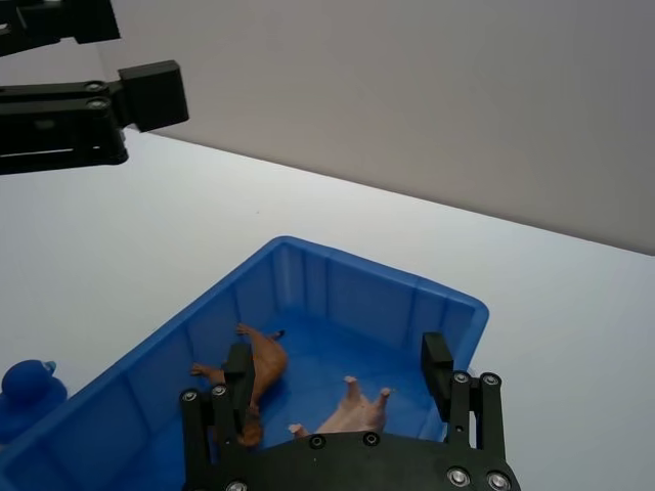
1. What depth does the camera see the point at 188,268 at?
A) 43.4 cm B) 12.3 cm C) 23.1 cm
A) 43.4 cm
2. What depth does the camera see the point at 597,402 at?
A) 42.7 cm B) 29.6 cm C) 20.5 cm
B) 29.6 cm
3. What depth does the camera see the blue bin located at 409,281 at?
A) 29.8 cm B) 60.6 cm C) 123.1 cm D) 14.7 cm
A) 29.8 cm
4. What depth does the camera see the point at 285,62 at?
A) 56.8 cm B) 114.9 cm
A) 56.8 cm
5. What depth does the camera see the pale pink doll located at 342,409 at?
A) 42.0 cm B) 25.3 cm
B) 25.3 cm
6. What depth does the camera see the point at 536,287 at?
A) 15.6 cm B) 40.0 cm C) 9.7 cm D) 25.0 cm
B) 40.0 cm
